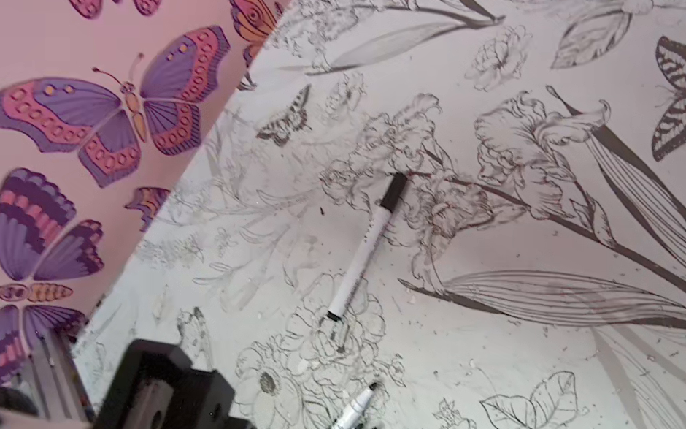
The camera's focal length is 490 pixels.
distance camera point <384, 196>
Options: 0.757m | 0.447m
0.447m
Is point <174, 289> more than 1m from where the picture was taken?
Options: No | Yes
No
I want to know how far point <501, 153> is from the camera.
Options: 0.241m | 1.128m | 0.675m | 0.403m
0.403m
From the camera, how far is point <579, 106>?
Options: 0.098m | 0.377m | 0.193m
0.377m
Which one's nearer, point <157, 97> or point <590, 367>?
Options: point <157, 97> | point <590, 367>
point <590, 367>
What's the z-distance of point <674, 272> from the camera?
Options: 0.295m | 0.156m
0.295m
